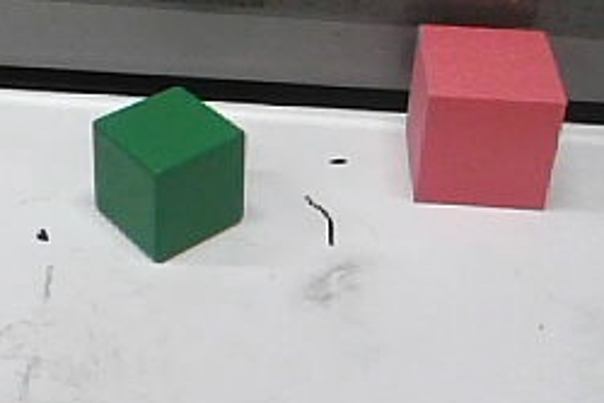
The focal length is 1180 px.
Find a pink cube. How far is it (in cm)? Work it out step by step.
Pixel: (484, 104)
Edge pixels: (480, 202), (492, 29)
Size in the image = √((492 − 480)² + (202 − 29)²) = 173 px
Actual size ≈ 8.0 cm
Distance from the camera = focal length × actual size ÷ size in the image = 1180 × 8.0 ÷ 173 = 54.6 cm
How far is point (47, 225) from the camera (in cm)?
51.8
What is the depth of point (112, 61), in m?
0.601
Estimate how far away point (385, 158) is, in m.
0.567
